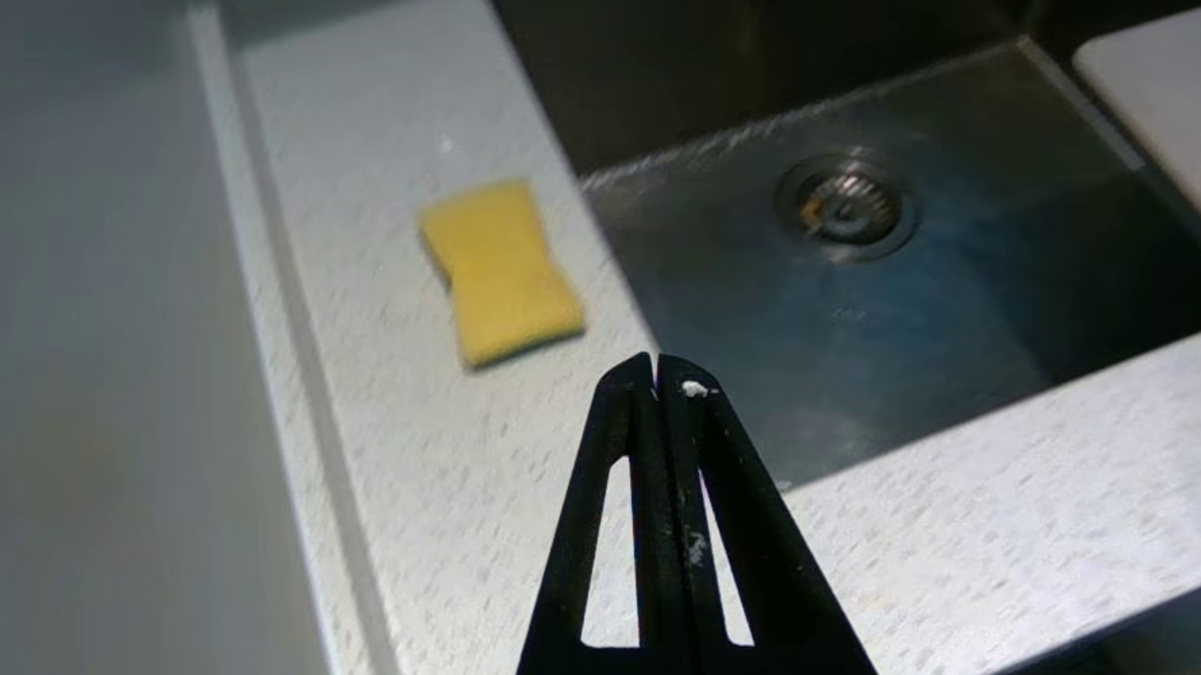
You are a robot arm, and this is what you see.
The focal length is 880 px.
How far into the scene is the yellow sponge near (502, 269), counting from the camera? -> Around 443 mm
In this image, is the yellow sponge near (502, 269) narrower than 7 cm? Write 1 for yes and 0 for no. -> 1
